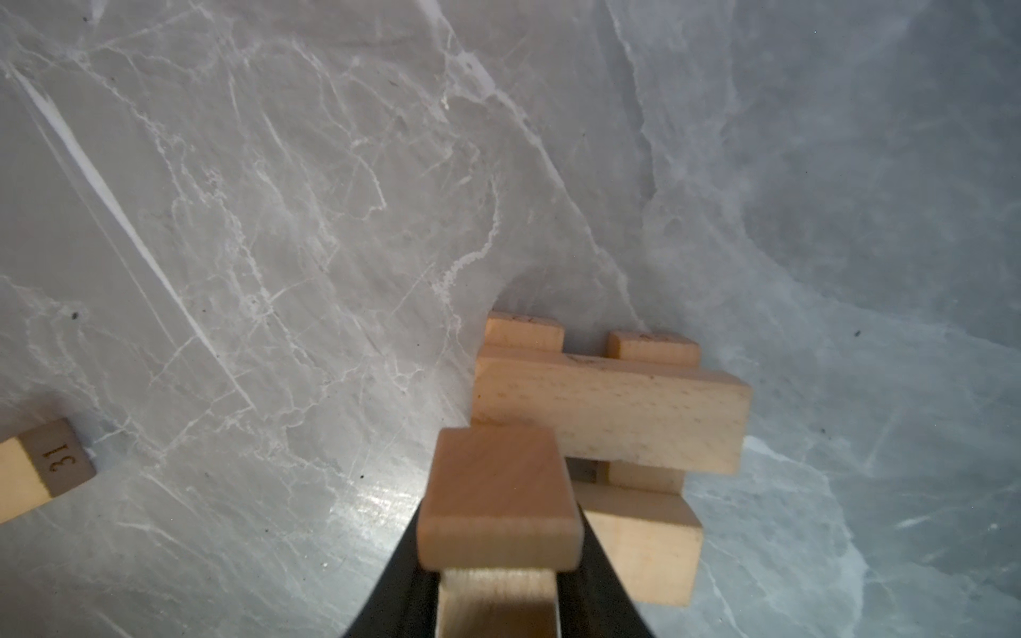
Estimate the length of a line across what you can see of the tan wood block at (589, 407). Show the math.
Physical span ~ 7.5 cm
Opposite edges: (474, 395), (745, 425)
Span in the image = sqrt((745 - 474)**2 + (425 - 395)**2) = 273 px
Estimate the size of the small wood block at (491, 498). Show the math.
Physical span ~ 2.9 cm
Opposite edges: (423, 498), (574, 498)
Span in the image = 574 - 423 = 151 px
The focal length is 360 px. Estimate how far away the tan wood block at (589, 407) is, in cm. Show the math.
Depth = focal length * physical span / span in the image = 360 * 7.5 / 273 = 9.9 cm
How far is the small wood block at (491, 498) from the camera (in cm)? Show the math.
Depth = focal length * physical span / span in the image = 360 * 2.9 / 151 = 6.9 cm
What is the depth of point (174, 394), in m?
0.135
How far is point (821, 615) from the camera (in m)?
0.135
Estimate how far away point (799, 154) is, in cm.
11.5
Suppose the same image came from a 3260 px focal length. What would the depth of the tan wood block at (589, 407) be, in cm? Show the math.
Depth = focal length * physical span / span in the image = 3260 * 7.5 / 273 = 89.6 cm
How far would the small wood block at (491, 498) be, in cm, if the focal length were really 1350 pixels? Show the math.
Depth = focal length * physical span / span in the image = 1350 * 2.9 / 151 = 25.9 cm
